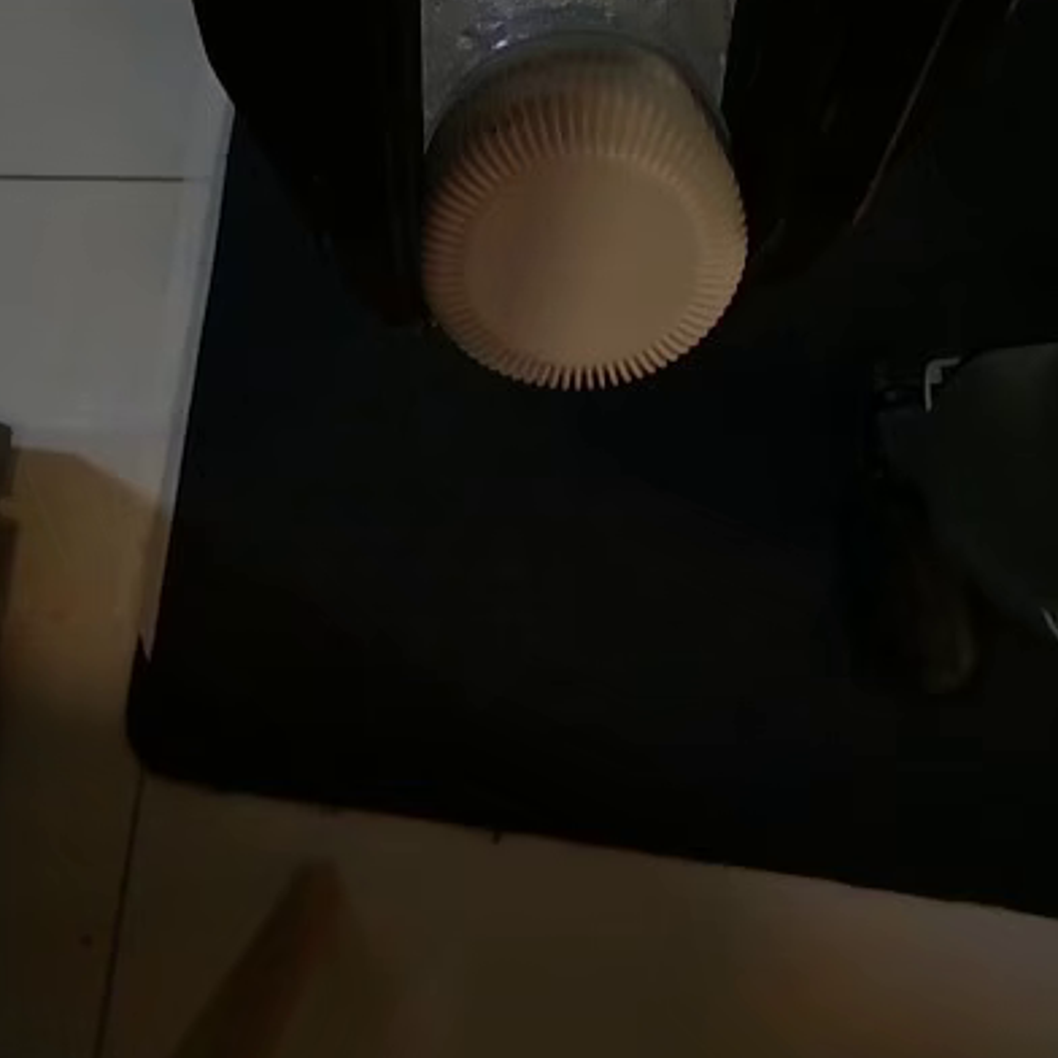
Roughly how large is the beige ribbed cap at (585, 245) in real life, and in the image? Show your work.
Actual size: about 2.6 cm
Edge pixels: (585, 52), (585, 387)
Size in the image = 387 - 52 = 335 px
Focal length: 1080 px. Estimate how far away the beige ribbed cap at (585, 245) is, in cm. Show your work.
Distance = focal length * actual size / size in the image = 1080 * 2.6 / 335 = 8.4 cm
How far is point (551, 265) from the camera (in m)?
0.08
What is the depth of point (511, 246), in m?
0.08
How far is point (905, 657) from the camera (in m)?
0.56
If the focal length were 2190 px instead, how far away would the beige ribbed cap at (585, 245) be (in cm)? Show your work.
Distance = focal length * actual size / size in the image = 2190 * 2.6 / 335 = 17.0 cm
